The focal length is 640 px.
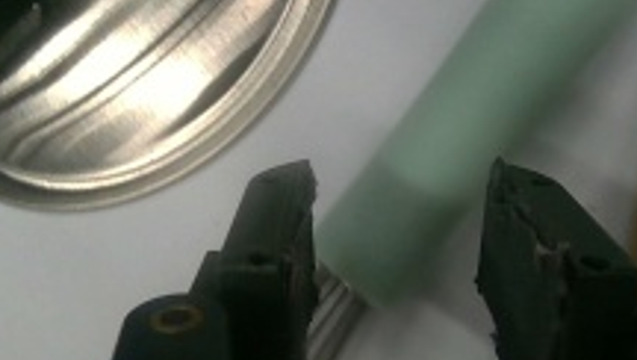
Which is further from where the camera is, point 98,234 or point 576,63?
point 98,234

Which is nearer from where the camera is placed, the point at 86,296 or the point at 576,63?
the point at 576,63

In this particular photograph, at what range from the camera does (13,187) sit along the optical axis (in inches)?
6.82

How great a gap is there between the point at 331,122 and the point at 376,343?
0.167ft

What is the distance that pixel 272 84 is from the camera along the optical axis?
15.4cm

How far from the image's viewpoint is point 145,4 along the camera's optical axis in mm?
168

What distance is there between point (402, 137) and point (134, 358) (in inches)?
3.23

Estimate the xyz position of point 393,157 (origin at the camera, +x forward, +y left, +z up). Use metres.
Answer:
(0.131, -0.015, 0.005)

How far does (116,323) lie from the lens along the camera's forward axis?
0.513ft

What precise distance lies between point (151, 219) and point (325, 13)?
0.216 feet

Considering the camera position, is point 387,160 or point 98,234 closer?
point 387,160

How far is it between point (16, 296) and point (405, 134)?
110 mm

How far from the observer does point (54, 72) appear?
0.574ft

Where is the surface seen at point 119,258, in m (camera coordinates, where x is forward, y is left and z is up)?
(0.160, 0.049, -0.019)

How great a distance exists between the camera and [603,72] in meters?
0.132

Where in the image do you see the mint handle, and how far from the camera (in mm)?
[493, 87], 125 mm

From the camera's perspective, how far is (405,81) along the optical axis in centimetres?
14.6

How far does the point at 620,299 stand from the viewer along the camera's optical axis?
2.72 inches
